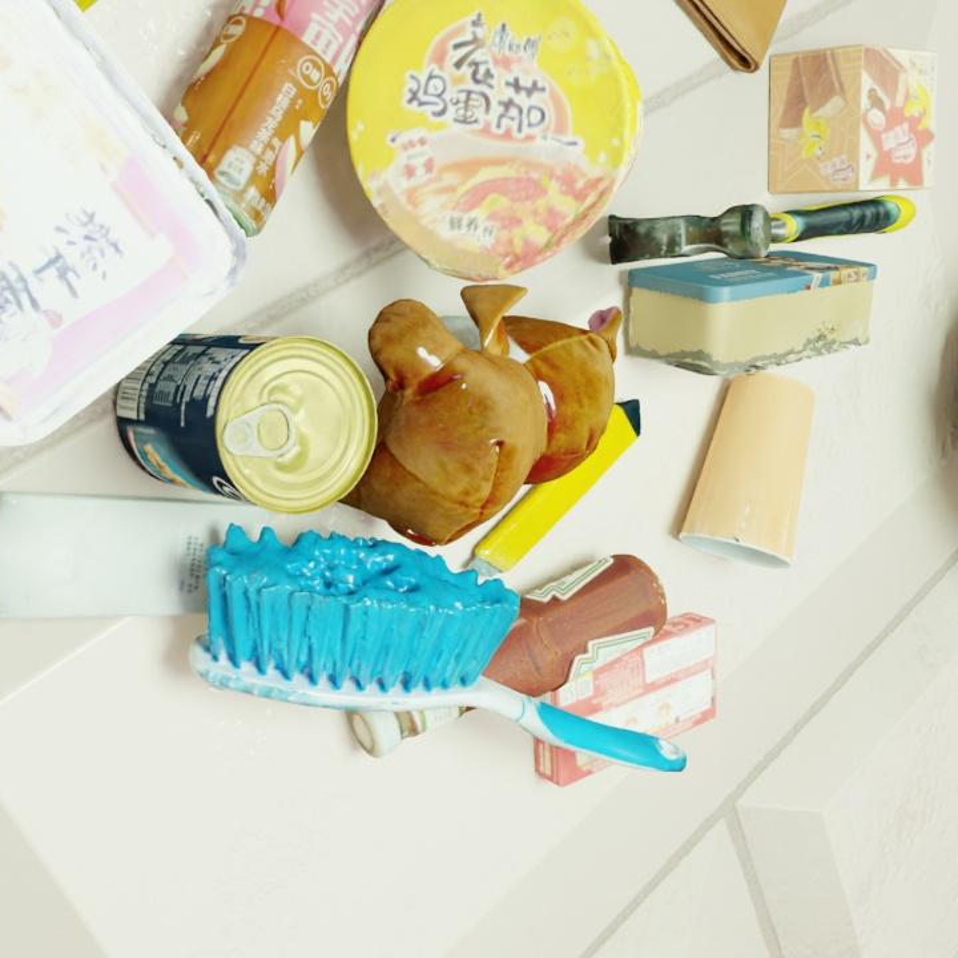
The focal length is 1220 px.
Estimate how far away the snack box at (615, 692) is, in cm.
81.7
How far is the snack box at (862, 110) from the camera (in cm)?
85.1
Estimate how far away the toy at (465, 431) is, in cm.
63.9
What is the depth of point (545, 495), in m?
0.745
